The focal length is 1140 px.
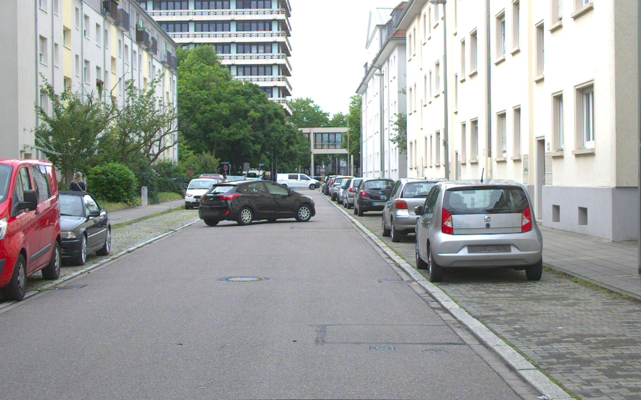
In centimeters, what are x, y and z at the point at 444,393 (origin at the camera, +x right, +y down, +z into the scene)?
(90, 140, 816)

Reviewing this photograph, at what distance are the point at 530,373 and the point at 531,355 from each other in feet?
3.04

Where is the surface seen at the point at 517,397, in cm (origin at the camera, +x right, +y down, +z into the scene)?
(139, 140, 799)

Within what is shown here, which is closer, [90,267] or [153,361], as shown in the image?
[153,361]

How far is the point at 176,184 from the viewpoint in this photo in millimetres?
76474

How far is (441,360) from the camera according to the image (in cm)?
961

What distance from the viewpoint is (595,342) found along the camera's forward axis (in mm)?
10486

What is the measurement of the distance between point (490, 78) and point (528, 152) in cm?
561

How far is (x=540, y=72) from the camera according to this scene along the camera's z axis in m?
31.1

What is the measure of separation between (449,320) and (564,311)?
4.72 ft

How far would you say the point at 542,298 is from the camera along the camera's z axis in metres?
14.4

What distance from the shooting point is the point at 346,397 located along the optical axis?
7975mm

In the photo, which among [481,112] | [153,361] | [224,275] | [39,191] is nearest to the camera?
[153,361]

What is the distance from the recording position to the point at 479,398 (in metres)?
7.91

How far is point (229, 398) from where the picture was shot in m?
7.94

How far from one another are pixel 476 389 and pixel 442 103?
44.7 metres

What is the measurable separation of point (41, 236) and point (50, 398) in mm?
8608

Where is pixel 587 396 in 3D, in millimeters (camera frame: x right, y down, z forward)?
(1881, 1393, 7985)

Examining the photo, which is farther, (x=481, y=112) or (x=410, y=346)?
(x=481, y=112)

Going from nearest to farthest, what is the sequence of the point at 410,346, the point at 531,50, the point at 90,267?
the point at 410,346, the point at 90,267, the point at 531,50

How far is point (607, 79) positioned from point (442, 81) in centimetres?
3207

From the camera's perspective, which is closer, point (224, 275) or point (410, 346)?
point (410, 346)

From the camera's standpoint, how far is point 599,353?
985cm
